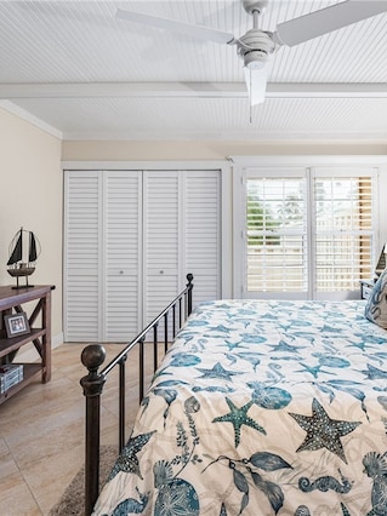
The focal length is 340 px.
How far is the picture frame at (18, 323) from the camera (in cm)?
279.3
